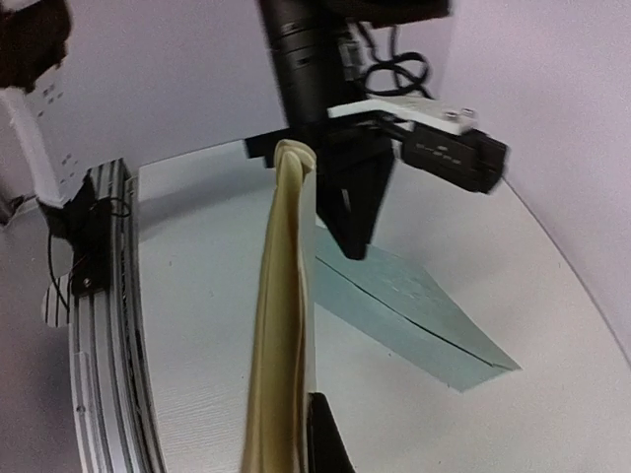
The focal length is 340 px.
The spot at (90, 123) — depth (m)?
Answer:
about 0.527 meters
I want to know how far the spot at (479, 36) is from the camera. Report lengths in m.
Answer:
about 0.561 meters
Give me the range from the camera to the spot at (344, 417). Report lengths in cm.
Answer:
about 37.0 centimeters
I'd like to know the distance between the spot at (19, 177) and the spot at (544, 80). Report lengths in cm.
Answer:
about 104.8 centimeters
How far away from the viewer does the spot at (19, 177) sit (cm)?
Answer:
about 53.1 centimeters
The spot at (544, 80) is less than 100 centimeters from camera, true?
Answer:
yes
